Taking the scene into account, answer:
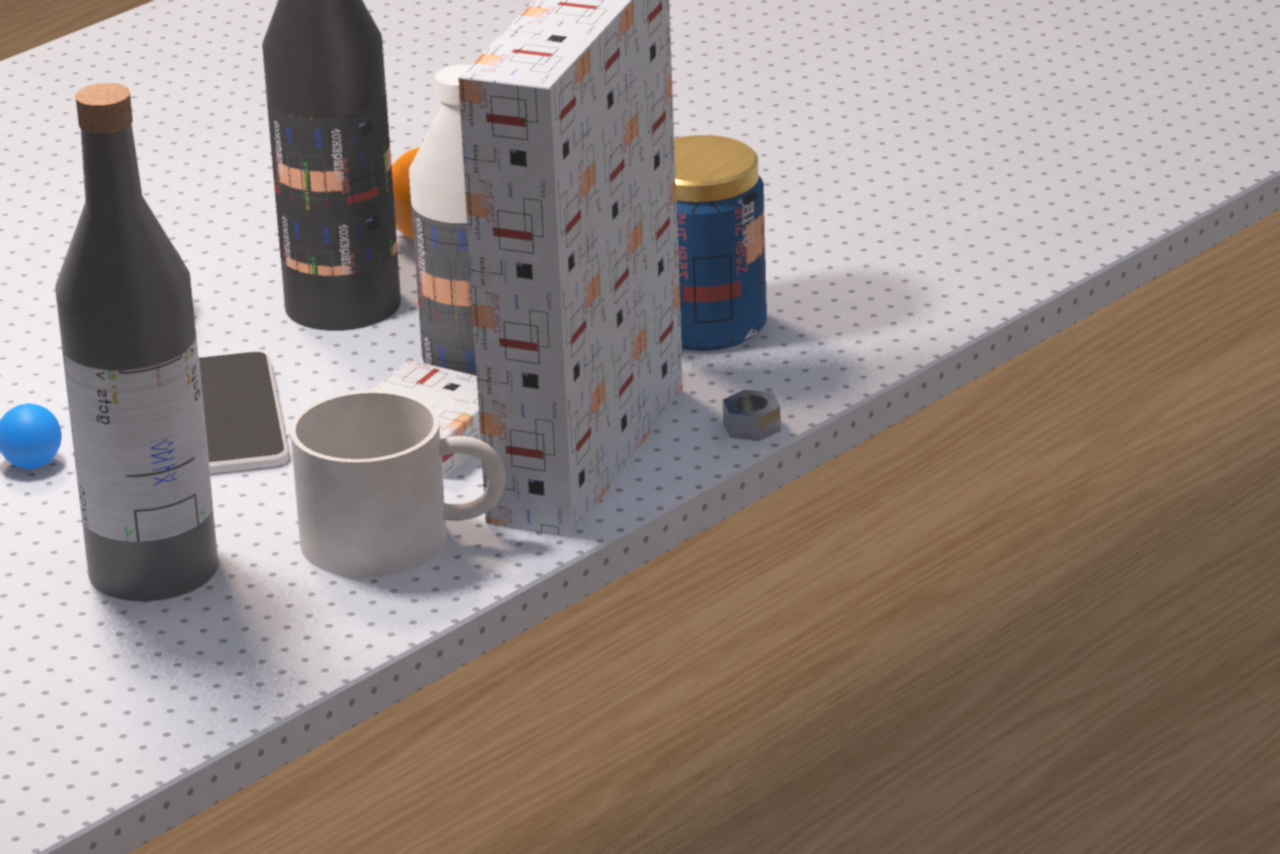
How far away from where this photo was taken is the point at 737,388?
2561mm

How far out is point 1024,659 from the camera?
12.393 ft

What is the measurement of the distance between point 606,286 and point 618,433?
0.103 m

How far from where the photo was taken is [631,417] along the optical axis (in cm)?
247.6

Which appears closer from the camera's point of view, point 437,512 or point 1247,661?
point 437,512

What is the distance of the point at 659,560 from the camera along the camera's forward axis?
12.983 ft

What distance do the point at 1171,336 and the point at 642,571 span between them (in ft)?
2.347

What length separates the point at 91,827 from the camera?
2.162 m

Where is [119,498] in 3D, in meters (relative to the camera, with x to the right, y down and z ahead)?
(-0.294, 0.040, 2.328)

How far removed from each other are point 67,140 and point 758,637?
1116mm

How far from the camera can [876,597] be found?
3883mm

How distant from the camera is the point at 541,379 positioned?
2362 millimetres

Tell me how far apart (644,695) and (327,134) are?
1257mm

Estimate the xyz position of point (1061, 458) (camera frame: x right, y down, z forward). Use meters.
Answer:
(0.420, 0.031, 4.104)

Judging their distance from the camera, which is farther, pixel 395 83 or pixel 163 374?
pixel 395 83

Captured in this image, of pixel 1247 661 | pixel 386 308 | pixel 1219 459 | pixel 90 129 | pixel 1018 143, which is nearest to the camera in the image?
pixel 90 129

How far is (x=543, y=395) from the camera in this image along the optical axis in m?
2.366
